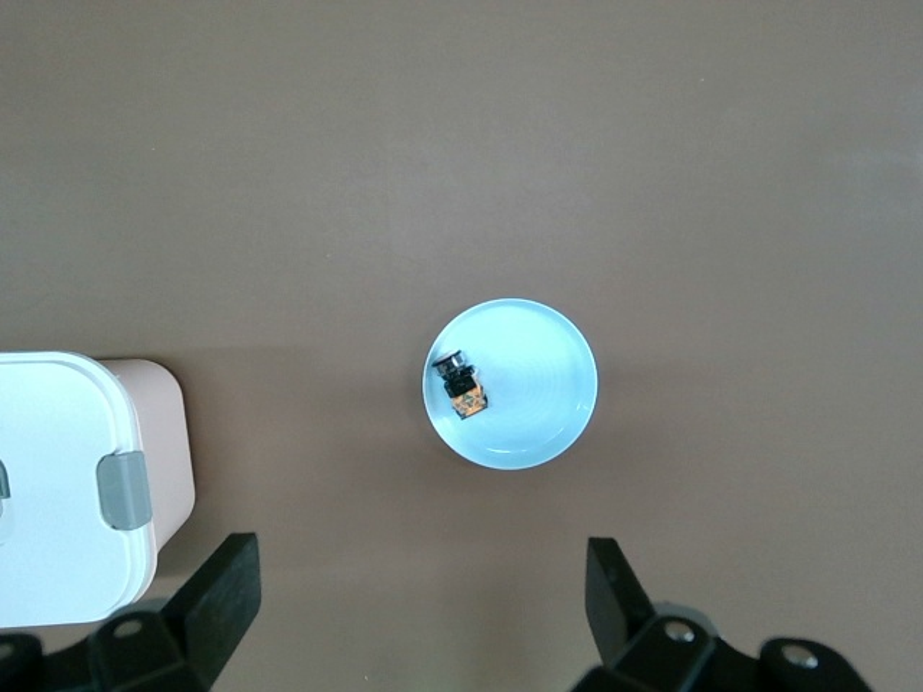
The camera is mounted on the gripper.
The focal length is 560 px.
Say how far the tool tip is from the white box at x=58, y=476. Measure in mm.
442 mm
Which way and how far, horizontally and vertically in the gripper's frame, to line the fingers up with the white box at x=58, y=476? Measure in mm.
324 mm left; 80 mm down
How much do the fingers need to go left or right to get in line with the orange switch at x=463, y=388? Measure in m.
0.013 m right
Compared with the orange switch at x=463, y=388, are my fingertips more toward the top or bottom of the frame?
bottom
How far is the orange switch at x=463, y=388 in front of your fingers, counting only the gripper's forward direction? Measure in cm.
41.3 cm
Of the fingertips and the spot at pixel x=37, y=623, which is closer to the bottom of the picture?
the spot at pixel x=37, y=623
